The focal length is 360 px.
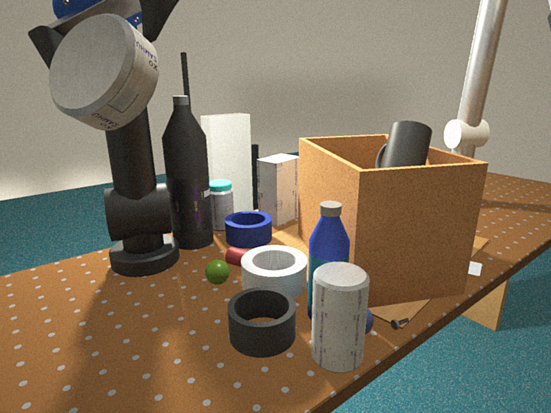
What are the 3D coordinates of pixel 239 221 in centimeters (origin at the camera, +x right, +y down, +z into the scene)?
(-8.3, 3.4, 83.6)

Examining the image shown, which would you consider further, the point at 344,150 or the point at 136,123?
the point at 344,150

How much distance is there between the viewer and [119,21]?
26.8cm

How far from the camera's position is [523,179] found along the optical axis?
127.3 cm

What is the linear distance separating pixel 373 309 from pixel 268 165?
0.423 meters

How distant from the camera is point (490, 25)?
0.866 metres

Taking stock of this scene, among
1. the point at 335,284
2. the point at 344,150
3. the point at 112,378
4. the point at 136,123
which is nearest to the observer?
the point at 335,284

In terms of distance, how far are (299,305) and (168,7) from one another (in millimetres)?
448

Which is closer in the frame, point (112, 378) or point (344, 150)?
point (112, 378)

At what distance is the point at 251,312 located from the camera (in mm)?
544

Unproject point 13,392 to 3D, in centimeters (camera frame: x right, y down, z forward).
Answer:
(-30.5, 21.7, 42.4)

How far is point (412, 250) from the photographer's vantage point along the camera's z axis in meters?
0.549

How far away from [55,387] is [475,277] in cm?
66.6

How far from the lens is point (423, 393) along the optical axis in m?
1.541

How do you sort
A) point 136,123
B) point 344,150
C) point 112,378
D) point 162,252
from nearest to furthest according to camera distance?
point 112,378 → point 136,123 → point 162,252 → point 344,150

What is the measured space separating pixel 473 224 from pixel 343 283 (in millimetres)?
275

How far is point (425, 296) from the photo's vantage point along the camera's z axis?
58.4 cm

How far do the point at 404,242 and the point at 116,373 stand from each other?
1.402 feet

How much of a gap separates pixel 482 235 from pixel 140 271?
738mm

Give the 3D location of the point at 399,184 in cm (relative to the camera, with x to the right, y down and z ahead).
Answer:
(17.2, -3.0, 50.8)

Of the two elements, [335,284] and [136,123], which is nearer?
[335,284]

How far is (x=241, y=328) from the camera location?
1.529 ft

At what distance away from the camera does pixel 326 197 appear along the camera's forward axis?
2.062 ft
